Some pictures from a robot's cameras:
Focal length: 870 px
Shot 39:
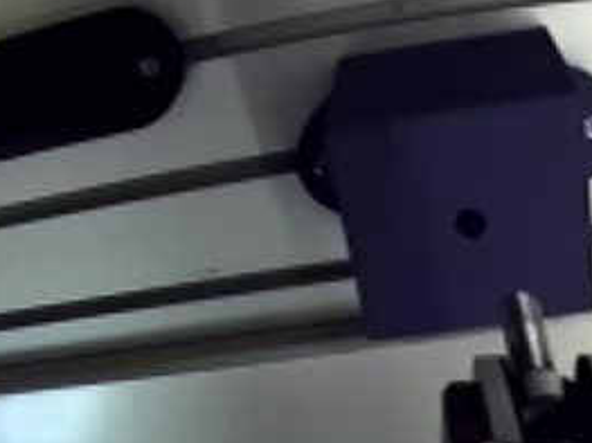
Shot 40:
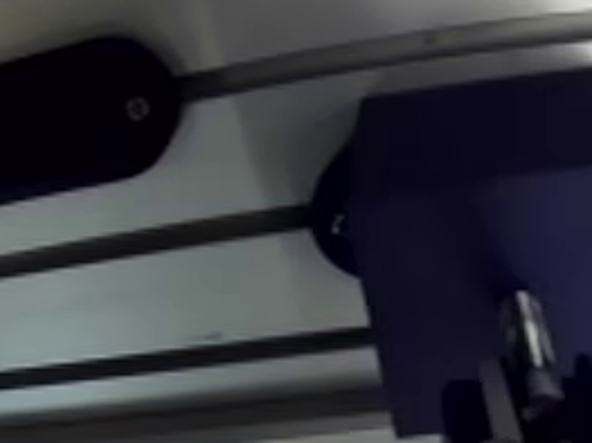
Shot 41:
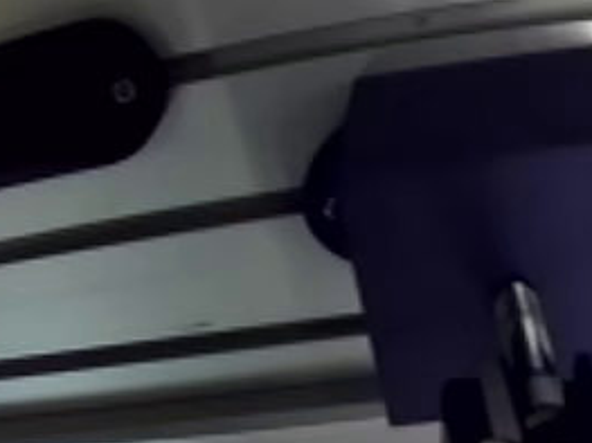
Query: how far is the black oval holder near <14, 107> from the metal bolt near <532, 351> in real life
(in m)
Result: 0.166 m
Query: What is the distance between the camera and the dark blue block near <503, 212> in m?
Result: 0.192 m
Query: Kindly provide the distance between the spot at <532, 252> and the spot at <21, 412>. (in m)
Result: 0.230 m
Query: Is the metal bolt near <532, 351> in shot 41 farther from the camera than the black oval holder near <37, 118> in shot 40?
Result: no
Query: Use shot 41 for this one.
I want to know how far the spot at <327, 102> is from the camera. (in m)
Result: 0.258 m
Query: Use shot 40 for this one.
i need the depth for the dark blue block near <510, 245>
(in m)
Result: 0.199 m
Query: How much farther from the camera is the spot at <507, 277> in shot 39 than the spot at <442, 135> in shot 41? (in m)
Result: 0.057 m
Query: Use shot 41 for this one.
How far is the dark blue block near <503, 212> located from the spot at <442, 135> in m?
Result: 0.024 m
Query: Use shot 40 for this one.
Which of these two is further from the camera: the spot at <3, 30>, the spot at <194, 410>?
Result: the spot at <194, 410>
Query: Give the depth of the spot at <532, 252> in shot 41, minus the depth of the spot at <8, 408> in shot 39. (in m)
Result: -0.193 m
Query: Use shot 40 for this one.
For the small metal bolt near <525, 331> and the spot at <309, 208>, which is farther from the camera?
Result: the spot at <309, 208>
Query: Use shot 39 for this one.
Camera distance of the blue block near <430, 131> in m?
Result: 0.240 m
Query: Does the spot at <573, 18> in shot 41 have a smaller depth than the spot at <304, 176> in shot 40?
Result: yes
